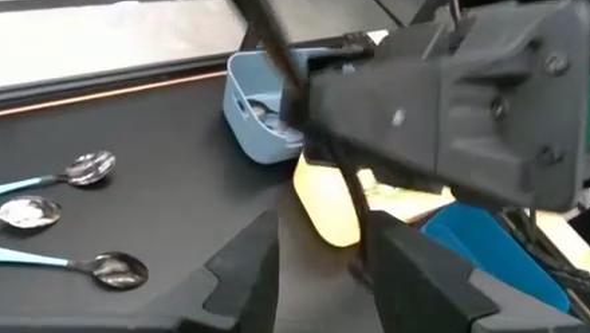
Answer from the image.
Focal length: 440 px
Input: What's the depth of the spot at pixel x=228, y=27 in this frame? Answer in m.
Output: Roughly 2.038 meters
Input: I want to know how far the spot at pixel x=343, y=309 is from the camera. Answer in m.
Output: Roughly 0.498 meters
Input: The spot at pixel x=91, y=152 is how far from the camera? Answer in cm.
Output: Roughly 48.6 centimeters
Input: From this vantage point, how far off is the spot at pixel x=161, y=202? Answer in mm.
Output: Roughly 487 millimeters
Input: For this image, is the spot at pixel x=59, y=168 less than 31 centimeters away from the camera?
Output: No
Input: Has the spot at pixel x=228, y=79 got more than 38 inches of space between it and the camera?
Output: No
